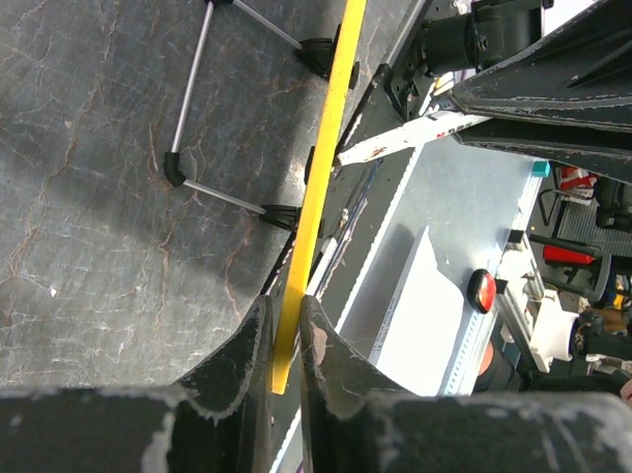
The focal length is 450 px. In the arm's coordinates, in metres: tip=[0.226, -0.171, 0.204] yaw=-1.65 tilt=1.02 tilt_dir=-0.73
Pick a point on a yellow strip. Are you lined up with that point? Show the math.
Yellow strip: at (350, 30)
Going straight down, the gripper lands at: (75, 250)
Gap right in the picture ~ 0.023 m
Gap up in the picture ~ 0.090 m
Picture right, in the arm's axes = (cos(yaw), sin(yaw)) = (cos(-1.65), sin(-1.65)) = (-0.079, -0.997)
Picture up, in the arm's axes = (-sin(yaw), cos(yaw)) = (0.997, -0.079)
Move = gap right * picture right + gap up * picture up = 0.023 * (-0.079, -0.997) + 0.090 * (0.997, -0.079) = (0.088, -0.030) m
Goal = tip + move = (0.226, -0.171) + (0.088, -0.030) = (0.314, -0.201) m
Distance to move = sqrt(0.088**2 + (-0.030)**2) = 0.093 m
Lined up (within 0.02 m)? 0.093 >= 0.02, so no
